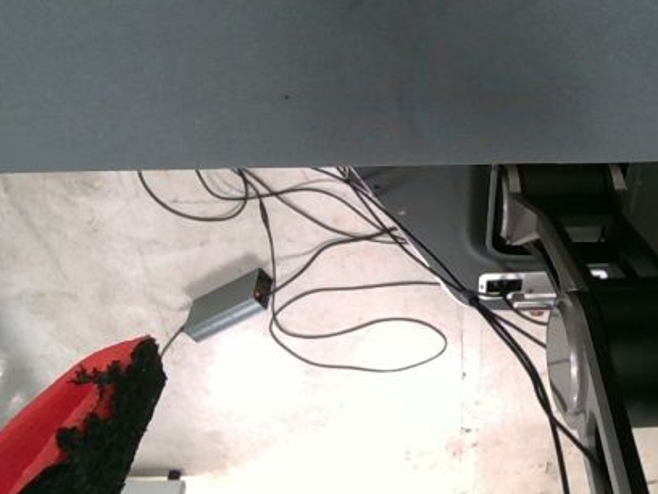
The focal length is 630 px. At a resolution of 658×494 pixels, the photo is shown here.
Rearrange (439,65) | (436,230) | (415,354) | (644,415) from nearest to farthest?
(439,65), (644,415), (436,230), (415,354)

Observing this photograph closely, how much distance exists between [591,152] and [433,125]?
0.06 meters

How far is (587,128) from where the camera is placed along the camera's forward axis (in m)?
0.22

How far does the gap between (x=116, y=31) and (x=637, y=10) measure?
17.3cm

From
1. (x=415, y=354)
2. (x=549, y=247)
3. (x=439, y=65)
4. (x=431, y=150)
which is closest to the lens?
(x=439, y=65)

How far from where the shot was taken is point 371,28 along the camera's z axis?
0.679 feet

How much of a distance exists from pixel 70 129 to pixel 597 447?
42.8cm

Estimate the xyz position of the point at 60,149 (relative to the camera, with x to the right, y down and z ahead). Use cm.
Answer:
(-10.0, -3.7, 25.0)

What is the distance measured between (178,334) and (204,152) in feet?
4.64

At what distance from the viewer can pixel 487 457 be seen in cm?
183.5

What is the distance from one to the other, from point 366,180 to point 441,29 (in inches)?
26.93

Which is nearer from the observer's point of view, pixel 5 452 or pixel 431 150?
pixel 5 452

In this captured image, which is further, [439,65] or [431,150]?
[431,150]

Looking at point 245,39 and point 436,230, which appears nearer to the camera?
point 245,39

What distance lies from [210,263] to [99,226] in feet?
0.80

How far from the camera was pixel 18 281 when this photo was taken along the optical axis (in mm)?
1553

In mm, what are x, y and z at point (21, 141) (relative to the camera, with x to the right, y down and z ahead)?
(-113, -40, 249)

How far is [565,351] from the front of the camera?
54.3 centimetres

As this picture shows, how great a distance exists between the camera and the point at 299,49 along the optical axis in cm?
21.4

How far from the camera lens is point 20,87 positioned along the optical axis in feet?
0.77

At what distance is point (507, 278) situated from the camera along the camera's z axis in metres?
0.97

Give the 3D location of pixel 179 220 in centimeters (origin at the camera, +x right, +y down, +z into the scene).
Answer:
(-31.1, -5.8, 138.5)

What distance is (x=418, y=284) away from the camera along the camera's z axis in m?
1.42
